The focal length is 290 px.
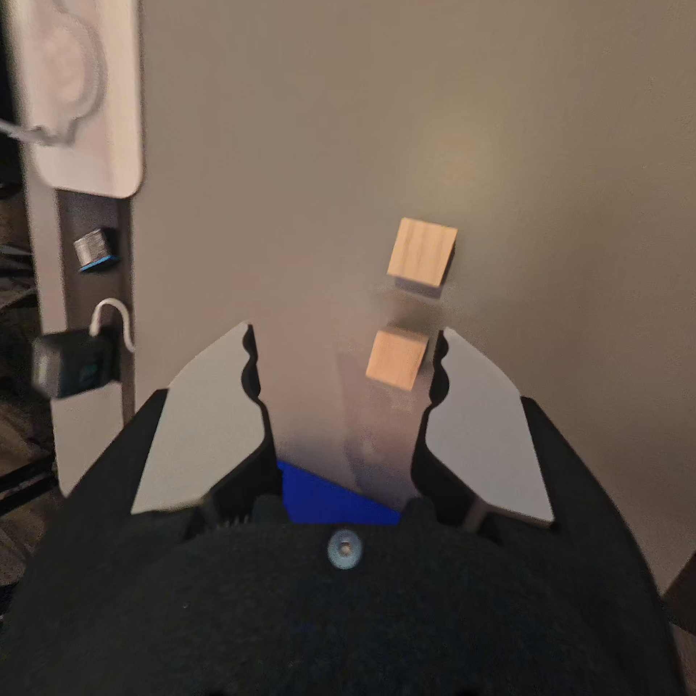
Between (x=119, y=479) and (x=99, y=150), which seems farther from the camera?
(x=99, y=150)

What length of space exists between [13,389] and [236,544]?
2784mm

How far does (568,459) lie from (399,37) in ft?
0.94

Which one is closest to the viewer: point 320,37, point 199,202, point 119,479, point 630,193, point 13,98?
point 119,479

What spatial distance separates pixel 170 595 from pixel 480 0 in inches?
12.73

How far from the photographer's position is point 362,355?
10.87 inches

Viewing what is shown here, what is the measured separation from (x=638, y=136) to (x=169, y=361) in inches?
18.22

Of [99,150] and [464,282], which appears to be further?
[99,150]

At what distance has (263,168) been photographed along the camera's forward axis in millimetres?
264

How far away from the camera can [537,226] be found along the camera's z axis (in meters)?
0.21

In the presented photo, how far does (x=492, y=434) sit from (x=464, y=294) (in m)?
0.18

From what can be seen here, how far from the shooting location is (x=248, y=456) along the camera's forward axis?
68 mm

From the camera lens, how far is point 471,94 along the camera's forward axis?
8.05 inches

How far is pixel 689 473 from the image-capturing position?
0.21m

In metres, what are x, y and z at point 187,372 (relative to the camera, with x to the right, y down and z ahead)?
(-0.051, 0.008, 0.093)

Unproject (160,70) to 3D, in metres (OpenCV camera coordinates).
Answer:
(-0.176, -0.260, 0.273)

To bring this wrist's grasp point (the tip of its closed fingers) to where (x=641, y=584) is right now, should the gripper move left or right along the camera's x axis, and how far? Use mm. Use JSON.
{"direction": "right", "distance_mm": 50}

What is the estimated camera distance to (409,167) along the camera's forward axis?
8.95 inches

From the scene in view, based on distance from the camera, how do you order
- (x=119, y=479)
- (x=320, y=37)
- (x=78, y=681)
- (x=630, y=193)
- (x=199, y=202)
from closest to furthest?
(x=78, y=681), (x=119, y=479), (x=630, y=193), (x=320, y=37), (x=199, y=202)

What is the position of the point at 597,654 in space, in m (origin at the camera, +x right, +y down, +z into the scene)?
(0.034, 0.041, 0.039)

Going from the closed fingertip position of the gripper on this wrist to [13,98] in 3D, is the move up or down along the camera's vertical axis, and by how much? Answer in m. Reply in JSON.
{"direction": "up", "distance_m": 0.668}

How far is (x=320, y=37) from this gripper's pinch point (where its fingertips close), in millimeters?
245

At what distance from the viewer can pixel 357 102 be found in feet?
0.75

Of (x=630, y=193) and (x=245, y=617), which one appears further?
(x=630, y=193)

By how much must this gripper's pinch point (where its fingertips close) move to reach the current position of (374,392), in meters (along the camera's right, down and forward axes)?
(0.026, 0.053, 0.138)

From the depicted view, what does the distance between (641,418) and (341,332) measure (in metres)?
0.24

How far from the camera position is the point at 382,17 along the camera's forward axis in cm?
21.0
